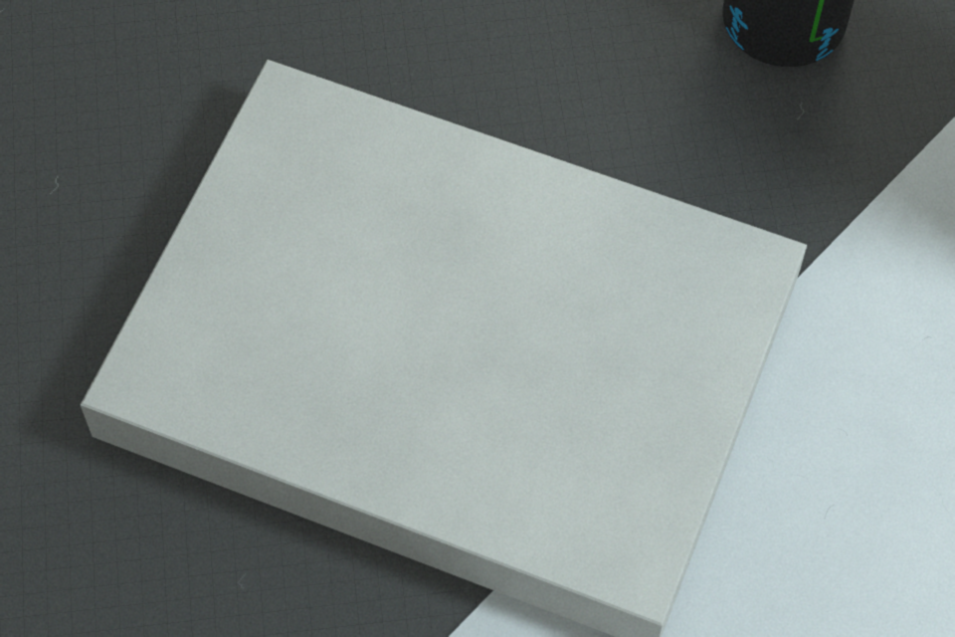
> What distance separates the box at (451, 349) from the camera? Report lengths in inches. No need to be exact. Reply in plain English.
About 31 inches from the camera.
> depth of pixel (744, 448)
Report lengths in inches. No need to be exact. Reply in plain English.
Somewhere near 32 inches.
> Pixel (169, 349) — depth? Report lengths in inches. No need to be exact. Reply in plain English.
Looks like 31 inches.
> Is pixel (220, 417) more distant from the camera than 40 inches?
no
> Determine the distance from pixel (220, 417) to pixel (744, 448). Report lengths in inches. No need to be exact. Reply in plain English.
Around 8 inches.
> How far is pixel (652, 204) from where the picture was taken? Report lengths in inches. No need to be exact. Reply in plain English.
Looks like 32 inches.
